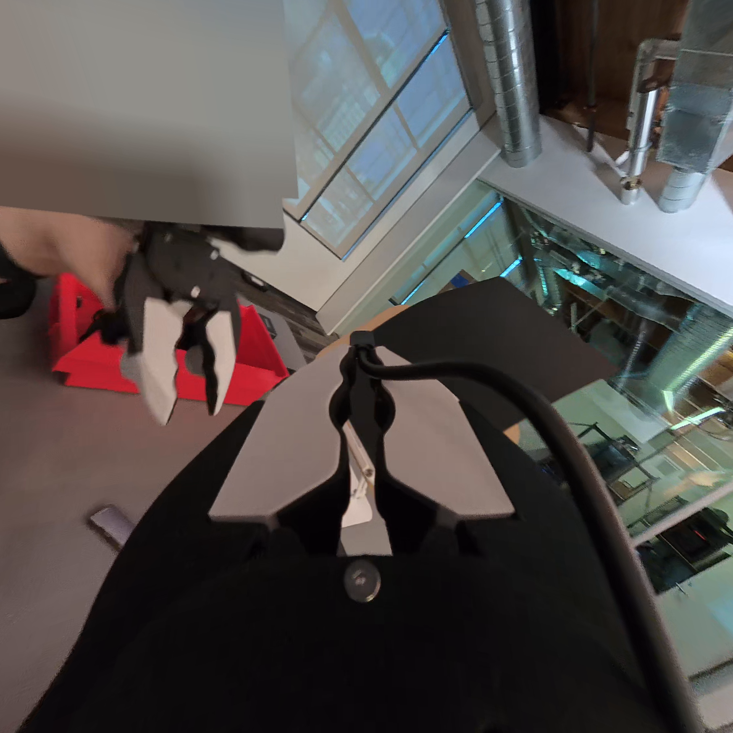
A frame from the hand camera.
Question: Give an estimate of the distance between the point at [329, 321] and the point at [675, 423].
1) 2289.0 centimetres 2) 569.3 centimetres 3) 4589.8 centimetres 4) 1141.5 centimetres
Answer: 2

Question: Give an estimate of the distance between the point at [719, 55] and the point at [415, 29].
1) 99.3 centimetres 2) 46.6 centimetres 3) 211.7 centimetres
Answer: 3

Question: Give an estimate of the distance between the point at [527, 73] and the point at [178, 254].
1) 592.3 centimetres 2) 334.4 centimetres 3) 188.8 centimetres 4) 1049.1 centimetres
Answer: 2

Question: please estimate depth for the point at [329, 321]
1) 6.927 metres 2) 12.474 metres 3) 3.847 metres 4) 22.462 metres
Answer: 3

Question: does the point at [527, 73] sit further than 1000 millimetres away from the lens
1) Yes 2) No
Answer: 1

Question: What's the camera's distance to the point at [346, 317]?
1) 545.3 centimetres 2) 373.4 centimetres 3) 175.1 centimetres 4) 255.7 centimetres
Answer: 2

